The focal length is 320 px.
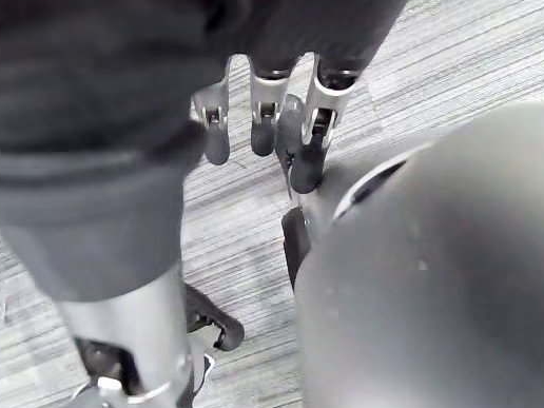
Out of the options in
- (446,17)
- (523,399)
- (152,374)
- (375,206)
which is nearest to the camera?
(523,399)

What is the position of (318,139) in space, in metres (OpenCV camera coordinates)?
(0.024, -0.033, 0.164)

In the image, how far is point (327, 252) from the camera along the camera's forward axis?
3.93 inches

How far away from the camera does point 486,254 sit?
0.209 ft

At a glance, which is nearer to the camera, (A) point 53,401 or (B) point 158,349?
(B) point 158,349

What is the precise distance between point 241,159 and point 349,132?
0.194 m

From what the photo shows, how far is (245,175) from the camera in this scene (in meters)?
0.568

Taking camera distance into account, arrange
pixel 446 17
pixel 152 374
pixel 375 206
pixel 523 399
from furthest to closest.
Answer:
pixel 446 17
pixel 375 206
pixel 152 374
pixel 523 399

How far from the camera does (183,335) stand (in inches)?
3.11

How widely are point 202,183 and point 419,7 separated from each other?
477mm

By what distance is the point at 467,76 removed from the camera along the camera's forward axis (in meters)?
0.546

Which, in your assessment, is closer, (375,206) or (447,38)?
(375,206)

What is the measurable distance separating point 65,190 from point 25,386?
804 millimetres

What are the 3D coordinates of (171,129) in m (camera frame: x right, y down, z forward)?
(-0.015, -0.011, 0.048)

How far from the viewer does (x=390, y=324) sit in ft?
0.220

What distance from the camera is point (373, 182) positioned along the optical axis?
10.9 cm

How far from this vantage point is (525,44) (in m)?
0.540

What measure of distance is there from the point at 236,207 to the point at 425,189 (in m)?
0.494

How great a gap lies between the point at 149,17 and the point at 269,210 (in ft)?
1.764

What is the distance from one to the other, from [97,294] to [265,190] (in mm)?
511

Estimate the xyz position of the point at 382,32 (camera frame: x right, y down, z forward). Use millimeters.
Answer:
(23, -37, 68)

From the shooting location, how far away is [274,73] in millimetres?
114

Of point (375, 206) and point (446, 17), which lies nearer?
point (375, 206)
